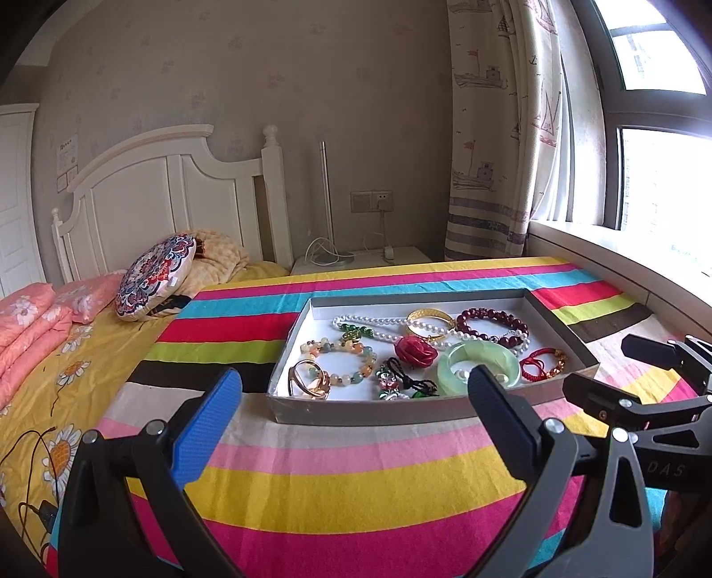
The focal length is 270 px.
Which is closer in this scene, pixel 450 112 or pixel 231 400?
pixel 231 400

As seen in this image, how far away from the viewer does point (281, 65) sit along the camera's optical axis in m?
0.803

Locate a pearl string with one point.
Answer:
[374, 323]

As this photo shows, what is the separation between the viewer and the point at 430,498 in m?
0.132

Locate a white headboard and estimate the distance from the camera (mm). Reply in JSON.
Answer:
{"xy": [169, 196], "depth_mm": 932}

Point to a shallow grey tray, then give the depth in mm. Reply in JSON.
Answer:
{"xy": [378, 414], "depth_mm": 184}

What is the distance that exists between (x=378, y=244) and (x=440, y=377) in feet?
3.196

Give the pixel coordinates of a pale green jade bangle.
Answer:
[485,359]

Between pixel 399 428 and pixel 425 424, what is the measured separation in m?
0.020

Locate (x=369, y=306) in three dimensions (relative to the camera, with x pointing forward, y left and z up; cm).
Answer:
(33.6, -1.7, -1.7)

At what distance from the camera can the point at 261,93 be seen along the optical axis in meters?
0.848

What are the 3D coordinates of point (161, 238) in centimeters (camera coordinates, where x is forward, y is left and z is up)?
(99.6, 87.4, 24.3)

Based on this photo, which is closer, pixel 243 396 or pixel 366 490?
pixel 366 490

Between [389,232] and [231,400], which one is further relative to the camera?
[389,232]

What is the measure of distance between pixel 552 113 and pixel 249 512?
92.5 cm

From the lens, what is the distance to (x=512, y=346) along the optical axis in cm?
25.4

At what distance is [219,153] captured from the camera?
3.049 ft

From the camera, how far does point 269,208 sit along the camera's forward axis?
1000 millimetres

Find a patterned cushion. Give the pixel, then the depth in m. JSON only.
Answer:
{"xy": [156, 278], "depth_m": 0.646}

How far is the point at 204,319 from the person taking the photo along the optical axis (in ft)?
1.205

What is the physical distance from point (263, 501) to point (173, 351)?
0.243 meters

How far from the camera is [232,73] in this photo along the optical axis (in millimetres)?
787

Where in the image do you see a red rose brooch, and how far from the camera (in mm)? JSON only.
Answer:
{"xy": [416, 351], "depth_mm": 240}
